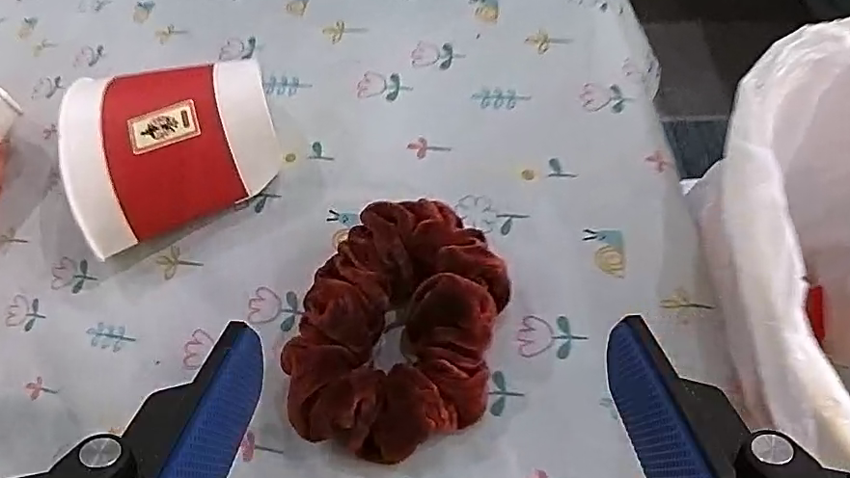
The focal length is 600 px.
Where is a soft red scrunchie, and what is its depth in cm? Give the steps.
Pixel: (413, 256)
Edge pixels: (358, 455), (441, 203)
Size in pixels = √((441 - 358)² + (455 - 203)²) = 265 px
Real size ≈ 8.7 cm
Depth = focal length · real size / size in pixels = 600 · 8.7 / 265 = 19.7 cm
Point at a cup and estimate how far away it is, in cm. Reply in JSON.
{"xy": [167, 147], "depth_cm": 20.8}
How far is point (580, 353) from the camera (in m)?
0.19
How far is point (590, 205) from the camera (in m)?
0.23
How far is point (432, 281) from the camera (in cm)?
18.7
